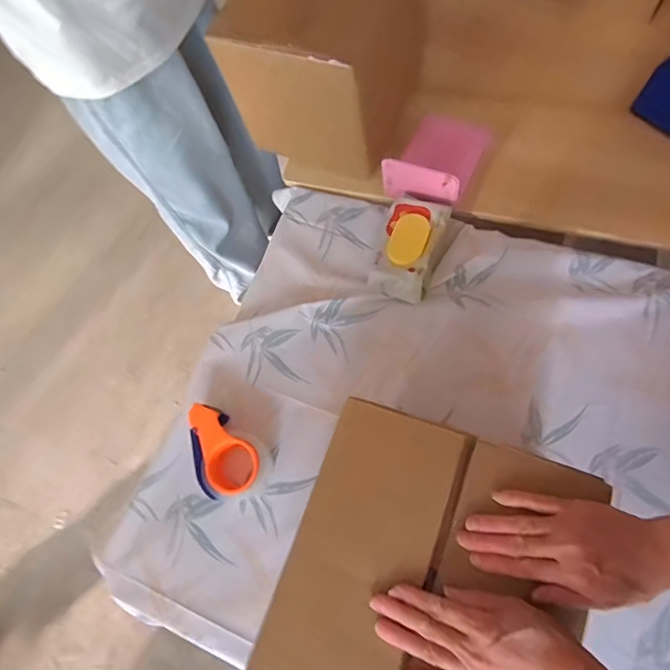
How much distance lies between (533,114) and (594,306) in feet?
1.26

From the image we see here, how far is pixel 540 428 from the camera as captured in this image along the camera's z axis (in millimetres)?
707

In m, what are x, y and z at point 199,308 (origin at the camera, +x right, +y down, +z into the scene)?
(-0.406, -0.079, 1.398)

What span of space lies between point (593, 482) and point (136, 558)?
64.2 cm

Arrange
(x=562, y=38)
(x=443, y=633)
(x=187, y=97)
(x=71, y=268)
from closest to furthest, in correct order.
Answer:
(x=443, y=633), (x=187, y=97), (x=562, y=38), (x=71, y=268)

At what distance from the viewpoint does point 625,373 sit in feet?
2.29

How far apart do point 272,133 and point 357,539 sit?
0.73 meters

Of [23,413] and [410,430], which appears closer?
[410,430]

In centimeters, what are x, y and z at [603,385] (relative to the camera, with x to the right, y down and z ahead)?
(40.3, 7.6, 70.2)

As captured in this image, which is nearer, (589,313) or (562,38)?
(589,313)

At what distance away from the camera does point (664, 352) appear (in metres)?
0.69

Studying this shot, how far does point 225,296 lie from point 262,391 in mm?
685

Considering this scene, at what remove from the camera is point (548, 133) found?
0.85m

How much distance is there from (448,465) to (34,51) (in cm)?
76.0

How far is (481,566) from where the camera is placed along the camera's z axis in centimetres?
41.9

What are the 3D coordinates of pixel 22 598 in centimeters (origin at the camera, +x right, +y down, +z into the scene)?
(-77.9, 65.7, 116.4)

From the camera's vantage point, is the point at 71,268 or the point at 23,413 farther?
the point at 71,268

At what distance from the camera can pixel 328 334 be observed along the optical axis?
0.80 m

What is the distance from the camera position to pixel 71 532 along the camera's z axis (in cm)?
121.2

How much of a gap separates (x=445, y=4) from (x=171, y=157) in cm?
70.8

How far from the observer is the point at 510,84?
87.4 centimetres

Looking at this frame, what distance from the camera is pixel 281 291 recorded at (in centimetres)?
83.6

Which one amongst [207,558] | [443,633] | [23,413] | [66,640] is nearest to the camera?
[443,633]
